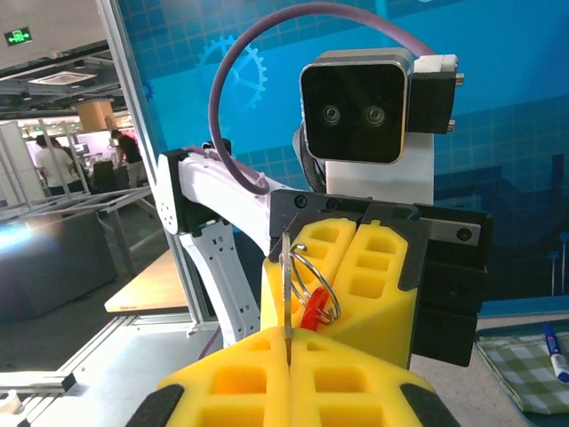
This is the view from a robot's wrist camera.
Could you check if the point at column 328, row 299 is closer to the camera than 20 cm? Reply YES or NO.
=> YES
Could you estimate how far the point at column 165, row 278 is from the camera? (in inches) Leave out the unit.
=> 44.1
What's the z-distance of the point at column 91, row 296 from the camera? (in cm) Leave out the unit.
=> 316.8
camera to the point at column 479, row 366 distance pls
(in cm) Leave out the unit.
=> 58.7
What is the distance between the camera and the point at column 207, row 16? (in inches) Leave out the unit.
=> 26.9
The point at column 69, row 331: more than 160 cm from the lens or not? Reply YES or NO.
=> YES
